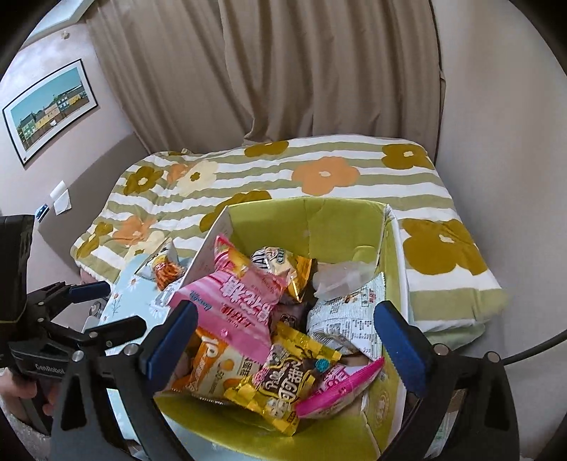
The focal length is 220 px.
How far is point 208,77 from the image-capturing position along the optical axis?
1024 mm

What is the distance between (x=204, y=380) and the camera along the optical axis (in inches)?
7.59

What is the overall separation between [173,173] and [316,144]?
934 mm

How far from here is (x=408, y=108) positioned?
0.913m

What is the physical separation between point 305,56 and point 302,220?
113.5 centimetres

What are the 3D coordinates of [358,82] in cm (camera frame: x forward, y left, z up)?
(90.0, -40.6, 87.4)

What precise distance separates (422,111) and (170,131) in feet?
5.885

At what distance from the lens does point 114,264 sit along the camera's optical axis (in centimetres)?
78.0

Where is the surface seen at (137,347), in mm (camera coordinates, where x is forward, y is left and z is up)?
(65, 59, -42)

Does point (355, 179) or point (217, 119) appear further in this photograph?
point (217, 119)

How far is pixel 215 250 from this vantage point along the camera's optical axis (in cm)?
24.8

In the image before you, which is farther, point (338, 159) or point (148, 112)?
point (148, 112)

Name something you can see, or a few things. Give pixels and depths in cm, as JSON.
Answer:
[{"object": "bright pink packet", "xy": [340, 387], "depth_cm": 17.5}, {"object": "newsprint-patterned bag", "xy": [351, 319], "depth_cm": 22.6}]

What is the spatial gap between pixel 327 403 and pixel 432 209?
68.9 cm

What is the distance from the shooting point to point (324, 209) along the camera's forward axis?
1.038 ft

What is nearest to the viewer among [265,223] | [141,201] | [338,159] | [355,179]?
[265,223]

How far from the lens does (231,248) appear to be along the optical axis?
23.9 cm

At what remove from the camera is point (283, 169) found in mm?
988
